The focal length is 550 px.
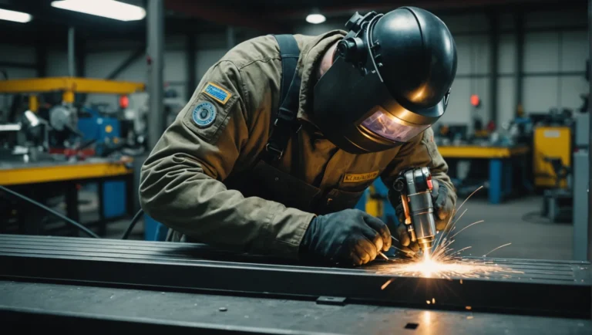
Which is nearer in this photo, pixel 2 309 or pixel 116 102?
pixel 2 309

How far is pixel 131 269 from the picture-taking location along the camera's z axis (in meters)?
1.13

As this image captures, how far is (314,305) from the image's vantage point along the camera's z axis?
979 mm

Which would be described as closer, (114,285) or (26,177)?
(114,285)

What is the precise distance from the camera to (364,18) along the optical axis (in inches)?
48.6

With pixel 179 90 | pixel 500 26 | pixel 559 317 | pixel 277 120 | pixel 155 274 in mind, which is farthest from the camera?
pixel 179 90

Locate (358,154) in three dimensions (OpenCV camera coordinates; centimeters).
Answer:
(17, -3, 146)

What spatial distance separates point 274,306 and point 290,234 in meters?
0.22

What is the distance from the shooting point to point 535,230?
18.5ft

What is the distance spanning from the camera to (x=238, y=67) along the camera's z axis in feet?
4.47

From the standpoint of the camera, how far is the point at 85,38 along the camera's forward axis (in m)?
14.0

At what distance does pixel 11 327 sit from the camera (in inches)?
37.9

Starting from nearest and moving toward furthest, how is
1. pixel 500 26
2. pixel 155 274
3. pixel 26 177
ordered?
pixel 155 274
pixel 26 177
pixel 500 26

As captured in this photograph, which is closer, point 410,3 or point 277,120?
point 277,120

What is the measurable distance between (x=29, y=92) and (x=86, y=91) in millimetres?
1055

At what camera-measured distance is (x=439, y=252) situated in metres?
1.33

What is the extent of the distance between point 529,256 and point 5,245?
13.2ft

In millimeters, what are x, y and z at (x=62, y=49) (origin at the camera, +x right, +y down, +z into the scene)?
(-6151, -3121, 14484)

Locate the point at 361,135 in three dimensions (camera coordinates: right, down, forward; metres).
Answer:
(0.14, -0.07, 1.21)

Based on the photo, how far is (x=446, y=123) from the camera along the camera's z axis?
1122 centimetres

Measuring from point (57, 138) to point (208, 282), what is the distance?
4375 millimetres

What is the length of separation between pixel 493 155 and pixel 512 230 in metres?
2.04

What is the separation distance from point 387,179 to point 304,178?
0.37 m
